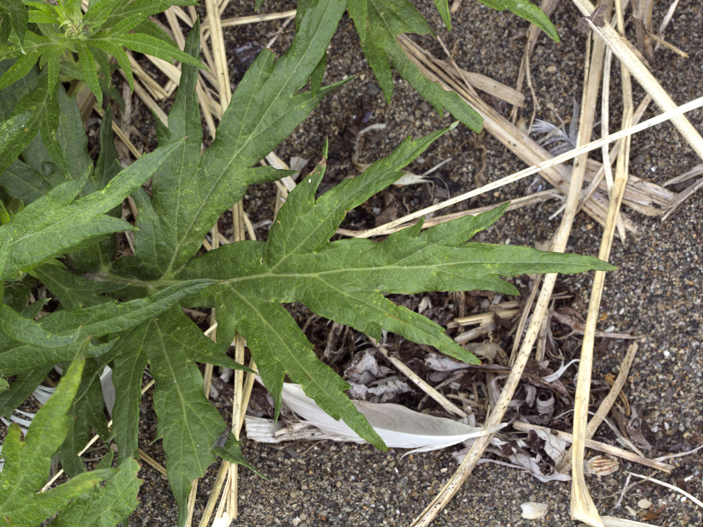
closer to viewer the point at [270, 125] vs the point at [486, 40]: point at [270, 125]
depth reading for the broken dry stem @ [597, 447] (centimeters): 33.8
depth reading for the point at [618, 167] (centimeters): 34.6
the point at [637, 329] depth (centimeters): 34.5
